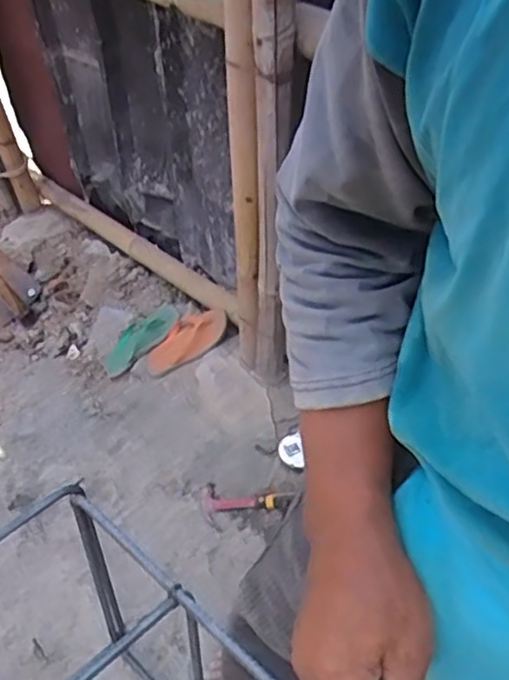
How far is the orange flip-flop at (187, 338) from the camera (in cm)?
155.4
